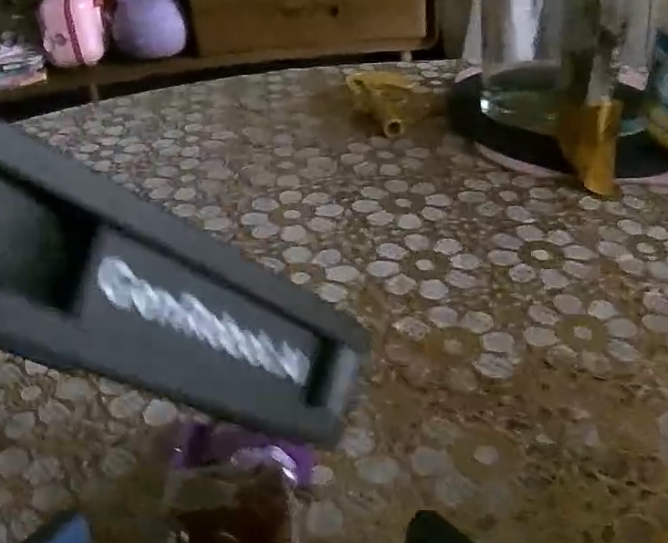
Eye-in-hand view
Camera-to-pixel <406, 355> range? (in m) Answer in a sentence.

That's 0.221 meters.

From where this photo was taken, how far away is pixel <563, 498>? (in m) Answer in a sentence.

I'd estimate 0.174 meters.

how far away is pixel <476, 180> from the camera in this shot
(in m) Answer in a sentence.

I'd estimate 0.310 meters.

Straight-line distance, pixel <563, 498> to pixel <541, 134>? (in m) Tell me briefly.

Best guess: 0.213 meters.

